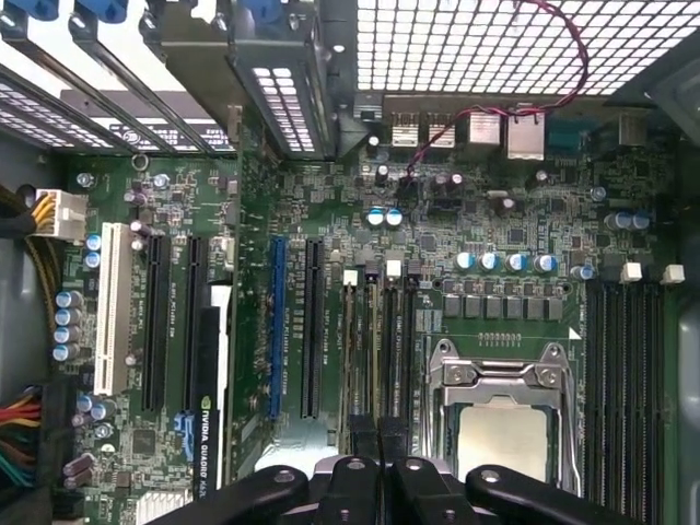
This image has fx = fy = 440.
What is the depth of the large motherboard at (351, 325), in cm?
22.8
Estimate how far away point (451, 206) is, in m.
0.224
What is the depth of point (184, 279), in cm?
22.6
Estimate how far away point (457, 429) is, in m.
0.215
